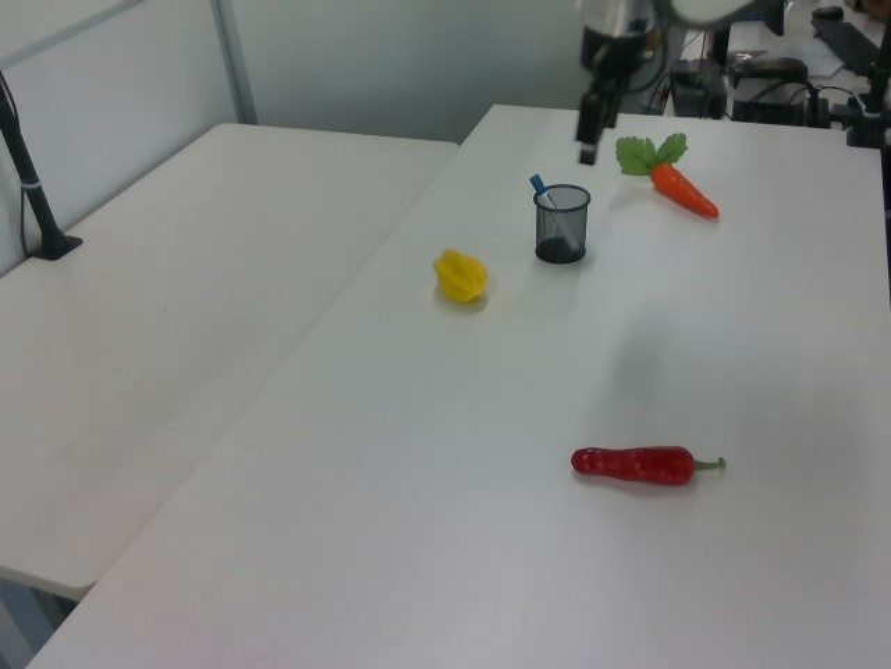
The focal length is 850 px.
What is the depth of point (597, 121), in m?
0.999
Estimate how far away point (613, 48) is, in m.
0.967
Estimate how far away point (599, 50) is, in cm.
97.6
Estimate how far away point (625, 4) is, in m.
0.921
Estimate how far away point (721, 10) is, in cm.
81.1
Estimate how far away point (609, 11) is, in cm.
93.2
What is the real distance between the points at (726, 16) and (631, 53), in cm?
16.5
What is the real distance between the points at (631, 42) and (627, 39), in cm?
0.8
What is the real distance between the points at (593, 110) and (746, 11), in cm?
21.7
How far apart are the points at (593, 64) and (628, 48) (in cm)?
4.5
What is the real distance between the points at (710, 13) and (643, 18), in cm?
13.4
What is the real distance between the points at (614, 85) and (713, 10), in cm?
21.7
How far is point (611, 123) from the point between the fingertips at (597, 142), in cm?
4.4
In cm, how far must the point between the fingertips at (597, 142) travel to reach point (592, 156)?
5.4
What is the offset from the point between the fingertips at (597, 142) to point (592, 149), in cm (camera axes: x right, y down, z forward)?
-1.7, 2.1, -5.7
